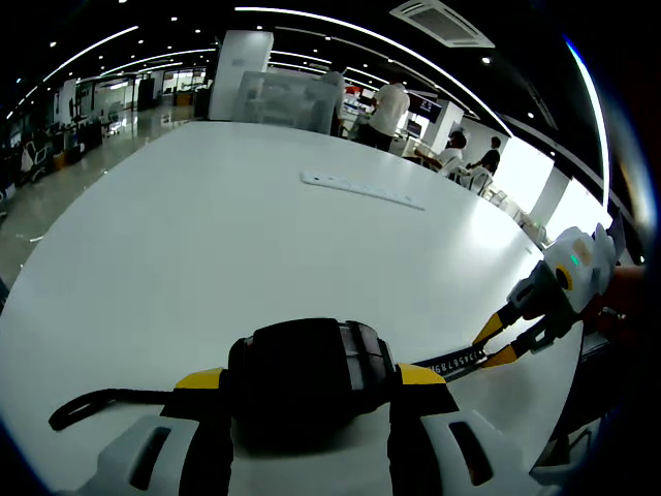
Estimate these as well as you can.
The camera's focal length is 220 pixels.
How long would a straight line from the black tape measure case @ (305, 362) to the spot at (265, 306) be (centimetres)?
11.2
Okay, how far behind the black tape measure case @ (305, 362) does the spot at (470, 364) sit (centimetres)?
9.7
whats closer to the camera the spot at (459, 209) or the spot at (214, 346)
spot at (214, 346)
